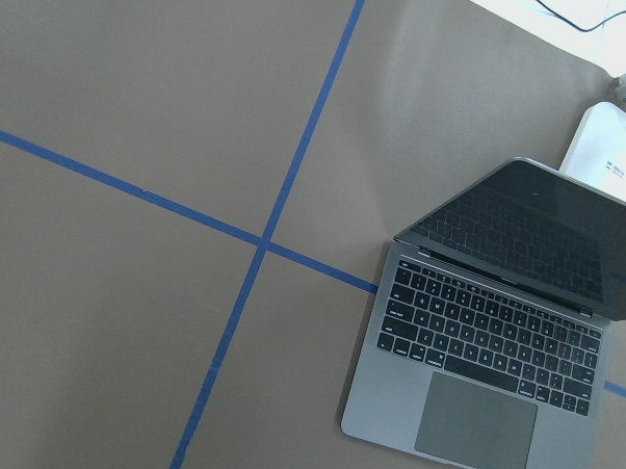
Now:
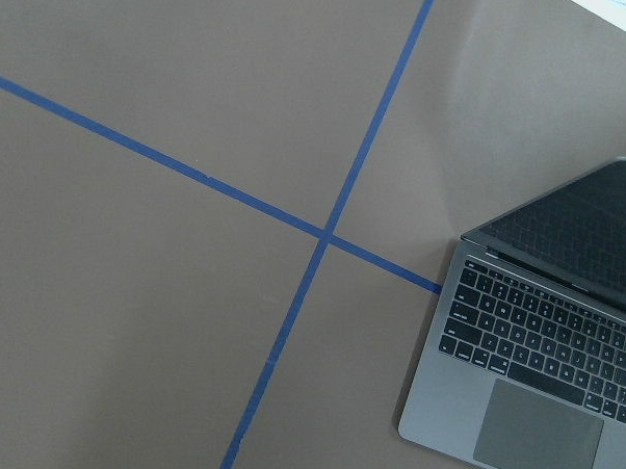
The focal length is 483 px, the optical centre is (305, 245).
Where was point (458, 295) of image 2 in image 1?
[393, 294]
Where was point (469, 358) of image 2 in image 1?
[407, 353]
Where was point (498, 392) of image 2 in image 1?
[436, 385]
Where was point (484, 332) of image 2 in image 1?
[419, 327]
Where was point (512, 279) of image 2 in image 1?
[444, 276]
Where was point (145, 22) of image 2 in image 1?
[76, 43]
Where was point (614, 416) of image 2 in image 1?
[547, 401]
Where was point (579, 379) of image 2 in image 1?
[512, 367]
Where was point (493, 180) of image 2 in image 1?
[423, 183]
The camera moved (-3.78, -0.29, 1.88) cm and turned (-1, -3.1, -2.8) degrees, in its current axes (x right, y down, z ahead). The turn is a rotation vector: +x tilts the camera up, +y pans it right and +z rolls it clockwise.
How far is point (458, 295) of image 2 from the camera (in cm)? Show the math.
Match in image 1: (393, 294)
Lens distortion: small
Corrected for the turn = (393, 294) rotated by (1, 3.1, 2.8) degrees = (418, 291)
Shift in x = 418 − 458 = -40 px
Pixels from centre = 418 − 305 = 113 px
Depth = (focal length × move right − pixels from centre × move ahead) ÷ shift = (483 × (-3.78) − 113 × 1.88) ÷ (-40) = (-1825.74 − 212.44) ÷ (-40) = -2038.18 ÷ (-40) = 51.0 cm
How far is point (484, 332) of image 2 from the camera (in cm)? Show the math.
Match in image 1: (419, 327)
Lens distortion: small
Corrected for the turn = (419, 327) rotated by (1, 3.1, 2.8) degrees = (443, 326)
Shift in x = 443 − 484 = -41 px
Pixels from centre = 443 − 305 = 138 px
Depth = (focal length × move right − pixels from centre × move ahead) ÷ shift = (483 × (-3.78) − 138 × 1.88) ÷ (-41) = (-1825.74 − 259.44) ÷ (-41) = -2085.18 ÷ (-41) = 50.9 cm
